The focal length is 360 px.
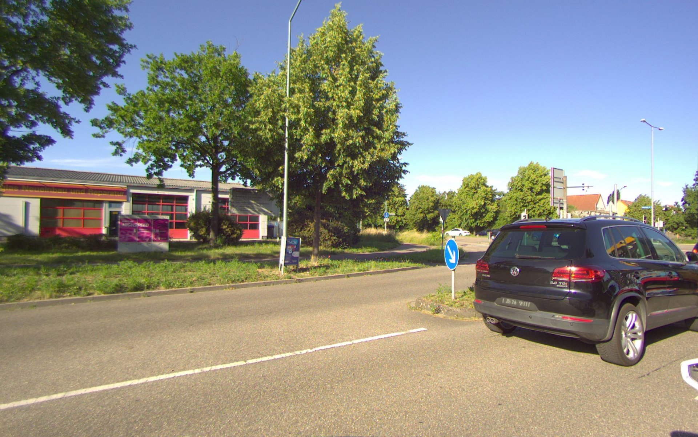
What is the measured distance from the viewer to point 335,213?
23.7 m

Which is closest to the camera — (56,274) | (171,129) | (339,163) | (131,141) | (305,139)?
(56,274)

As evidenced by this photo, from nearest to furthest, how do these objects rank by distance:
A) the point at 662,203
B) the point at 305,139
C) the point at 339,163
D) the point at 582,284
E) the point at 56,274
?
1. the point at 582,284
2. the point at 56,274
3. the point at 305,139
4. the point at 339,163
5. the point at 662,203

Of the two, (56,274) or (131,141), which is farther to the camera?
(131,141)

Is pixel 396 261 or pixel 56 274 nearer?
pixel 56 274

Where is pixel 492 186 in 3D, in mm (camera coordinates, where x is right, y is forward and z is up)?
(31336, 79942, 7444)

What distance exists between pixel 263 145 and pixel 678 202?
80678 millimetres

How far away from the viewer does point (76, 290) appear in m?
7.99

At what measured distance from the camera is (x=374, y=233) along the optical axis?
3460cm

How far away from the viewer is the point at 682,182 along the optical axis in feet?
218

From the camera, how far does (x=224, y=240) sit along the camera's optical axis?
1959 cm

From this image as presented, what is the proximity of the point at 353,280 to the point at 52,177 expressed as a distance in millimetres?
25102

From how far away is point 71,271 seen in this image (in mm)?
8883

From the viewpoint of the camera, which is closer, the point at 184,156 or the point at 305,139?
the point at 305,139

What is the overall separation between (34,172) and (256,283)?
23.6 meters

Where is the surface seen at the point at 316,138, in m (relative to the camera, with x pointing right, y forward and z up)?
(-1.16, 11.78, 2.59)

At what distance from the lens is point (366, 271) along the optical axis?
12986mm

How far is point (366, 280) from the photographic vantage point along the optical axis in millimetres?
10820

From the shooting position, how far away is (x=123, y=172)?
33059mm

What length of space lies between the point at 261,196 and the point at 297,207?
8.56ft

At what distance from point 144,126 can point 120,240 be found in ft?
16.6

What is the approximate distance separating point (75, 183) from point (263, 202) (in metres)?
13.9

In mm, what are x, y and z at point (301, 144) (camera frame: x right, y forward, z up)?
(-1658, 11735, 2403)
